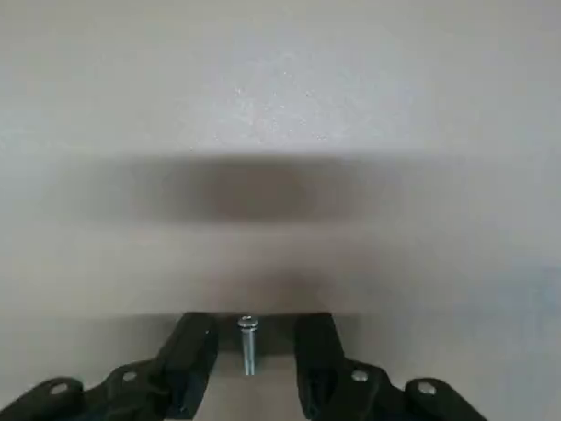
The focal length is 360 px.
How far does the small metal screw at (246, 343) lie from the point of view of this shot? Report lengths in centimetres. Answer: Approx. 15.7cm
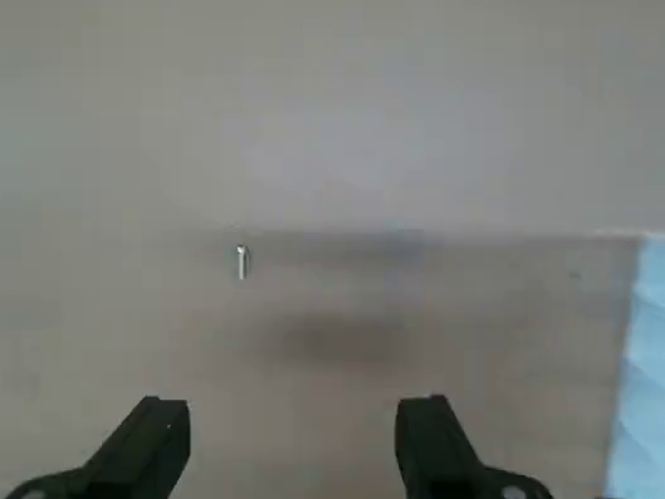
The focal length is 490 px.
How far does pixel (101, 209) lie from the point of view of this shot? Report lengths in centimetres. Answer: Approx. 41.3cm
